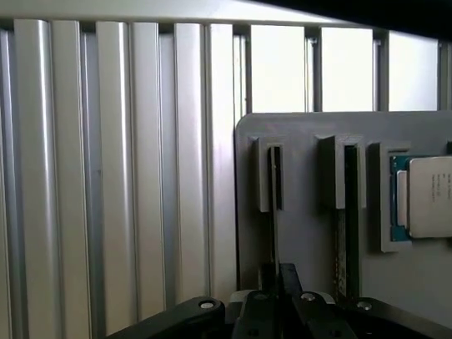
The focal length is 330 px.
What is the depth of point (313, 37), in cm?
18.4
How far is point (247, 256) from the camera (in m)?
0.177
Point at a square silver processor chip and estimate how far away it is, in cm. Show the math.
Location: (441, 185)
Opposite edges: (441, 157), (443, 237)
Size in pixels = √((443 − 441)² + (237 − 157)²) = 80 px
True size ≈ 4.1 cm
Depth = focal length × true size ÷ size in pixels = 330 × 4.1 ÷ 80 = 16.9 cm
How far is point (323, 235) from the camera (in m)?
0.177
